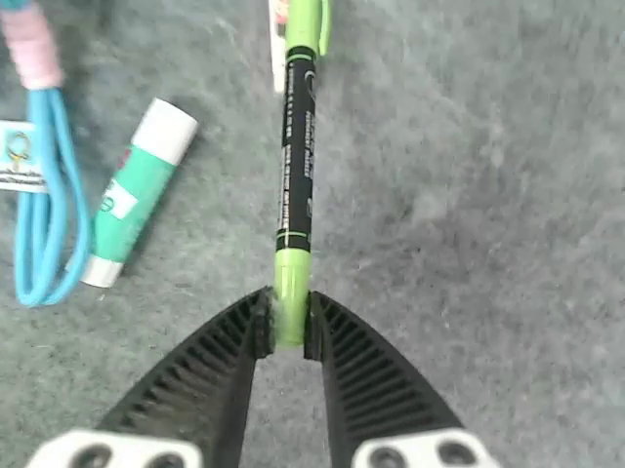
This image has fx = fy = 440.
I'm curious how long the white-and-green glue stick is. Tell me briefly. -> 8.6 centimeters.
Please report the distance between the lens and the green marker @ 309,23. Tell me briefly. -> That's 15.0 centimeters.
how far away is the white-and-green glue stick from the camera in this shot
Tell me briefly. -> 18.8 centimeters from the camera.
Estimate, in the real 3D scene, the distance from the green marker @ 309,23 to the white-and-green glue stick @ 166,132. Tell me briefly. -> Just about 7.8 centimeters.
